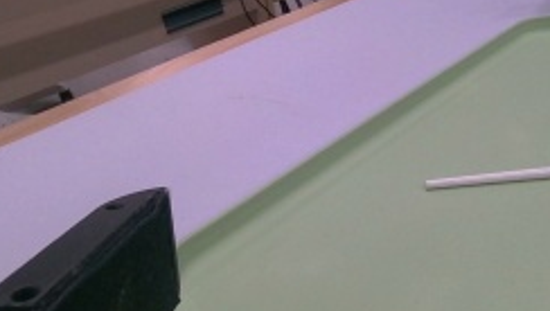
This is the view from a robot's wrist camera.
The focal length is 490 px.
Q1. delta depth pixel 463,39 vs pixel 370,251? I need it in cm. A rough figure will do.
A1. Depth difference is 19 cm.

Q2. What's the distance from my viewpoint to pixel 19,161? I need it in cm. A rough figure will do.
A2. I'd say 36 cm.

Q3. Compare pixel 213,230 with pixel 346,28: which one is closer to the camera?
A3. Closer: pixel 213,230

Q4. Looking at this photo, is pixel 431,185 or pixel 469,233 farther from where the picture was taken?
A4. Looks like pixel 431,185.

